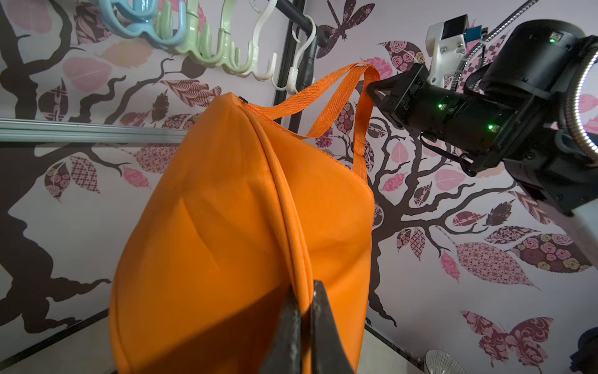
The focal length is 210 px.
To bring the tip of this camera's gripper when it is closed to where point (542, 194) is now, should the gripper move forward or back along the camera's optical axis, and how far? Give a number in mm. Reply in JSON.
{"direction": "forward", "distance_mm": 117}

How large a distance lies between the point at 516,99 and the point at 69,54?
65.0 cm

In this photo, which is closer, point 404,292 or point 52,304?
point 52,304

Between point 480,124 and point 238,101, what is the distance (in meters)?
0.26

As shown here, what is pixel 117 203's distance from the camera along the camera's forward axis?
1.647ft

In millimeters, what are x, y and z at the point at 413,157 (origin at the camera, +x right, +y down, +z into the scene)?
(329, -59, 613)

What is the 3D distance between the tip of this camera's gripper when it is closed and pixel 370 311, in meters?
0.78

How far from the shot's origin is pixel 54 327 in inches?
18.18

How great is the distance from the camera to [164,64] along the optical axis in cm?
47.5

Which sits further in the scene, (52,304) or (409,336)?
(409,336)

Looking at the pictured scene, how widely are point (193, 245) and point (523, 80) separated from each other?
0.32m

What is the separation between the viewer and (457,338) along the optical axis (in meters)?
0.60

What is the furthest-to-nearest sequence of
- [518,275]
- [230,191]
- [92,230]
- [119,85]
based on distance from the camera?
[518,275] → [92,230] → [119,85] → [230,191]

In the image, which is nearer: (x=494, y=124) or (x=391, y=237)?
(x=494, y=124)

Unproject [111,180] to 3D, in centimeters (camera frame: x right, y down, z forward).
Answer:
(-43.3, 0.3, 47.7)

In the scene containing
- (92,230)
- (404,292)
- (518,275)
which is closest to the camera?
(92,230)

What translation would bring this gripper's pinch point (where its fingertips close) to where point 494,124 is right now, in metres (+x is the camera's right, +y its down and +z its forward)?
(0.205, -0.105, 0.126)

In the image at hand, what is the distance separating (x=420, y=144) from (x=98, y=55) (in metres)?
0.76

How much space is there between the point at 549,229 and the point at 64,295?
111.9 cm

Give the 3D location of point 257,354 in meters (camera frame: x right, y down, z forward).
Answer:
(-0.017, 0.065, 0.083)

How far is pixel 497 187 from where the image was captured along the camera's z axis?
1.725 ft

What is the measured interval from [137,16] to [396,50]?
0.63 m

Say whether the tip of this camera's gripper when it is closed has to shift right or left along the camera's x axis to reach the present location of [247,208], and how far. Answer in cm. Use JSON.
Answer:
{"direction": "left", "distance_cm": 2.4}

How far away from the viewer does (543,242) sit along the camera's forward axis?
49.3 cm

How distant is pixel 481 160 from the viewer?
23.6cm

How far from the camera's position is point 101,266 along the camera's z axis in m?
0.51

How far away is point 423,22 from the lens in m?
0.56
